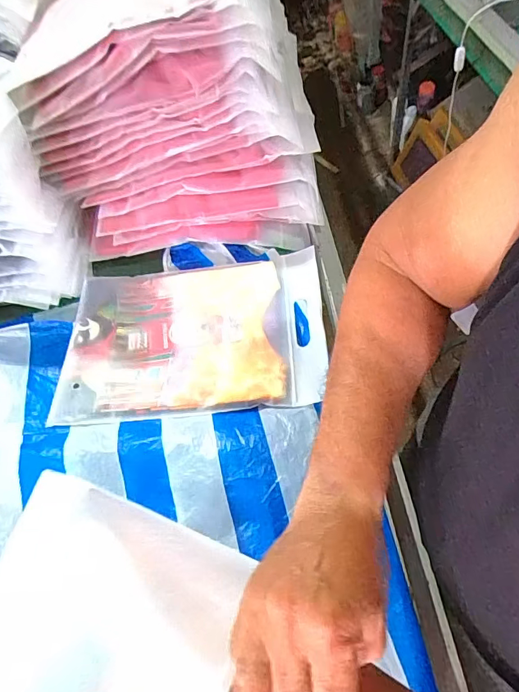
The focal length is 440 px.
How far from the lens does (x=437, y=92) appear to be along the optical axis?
191.8 cm

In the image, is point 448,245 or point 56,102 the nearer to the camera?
point 448,245

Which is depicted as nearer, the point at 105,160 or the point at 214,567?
the point at 214,567

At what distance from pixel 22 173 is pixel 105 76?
0.16m

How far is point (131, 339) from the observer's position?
0.62 m

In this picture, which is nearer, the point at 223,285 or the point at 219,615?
the point at 219,615

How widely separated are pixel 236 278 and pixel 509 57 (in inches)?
36.00

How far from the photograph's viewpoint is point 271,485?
0.49 meters

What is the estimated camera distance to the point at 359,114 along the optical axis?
7.555ft

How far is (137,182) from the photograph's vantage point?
2.081ft

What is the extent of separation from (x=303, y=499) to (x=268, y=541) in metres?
0.19

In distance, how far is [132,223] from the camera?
65.7 cm

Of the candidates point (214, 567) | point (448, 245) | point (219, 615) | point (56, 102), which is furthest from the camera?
point (56, 102)

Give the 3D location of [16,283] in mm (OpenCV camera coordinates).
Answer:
(-343, -90, 634)

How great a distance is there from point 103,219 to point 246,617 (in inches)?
22.08

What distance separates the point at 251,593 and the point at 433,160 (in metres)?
2.18

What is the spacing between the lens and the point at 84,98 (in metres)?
0.54

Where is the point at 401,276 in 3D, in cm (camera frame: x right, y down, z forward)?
(11.7, -5.7, 34.7)

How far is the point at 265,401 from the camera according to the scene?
551mm

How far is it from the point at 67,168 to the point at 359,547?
605 millimetres

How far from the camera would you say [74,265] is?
674 mm

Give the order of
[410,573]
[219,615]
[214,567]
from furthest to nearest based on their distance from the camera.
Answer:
[410,573], [214,567], [219,615]

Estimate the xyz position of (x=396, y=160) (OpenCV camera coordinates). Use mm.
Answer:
(646, -873, 1960)
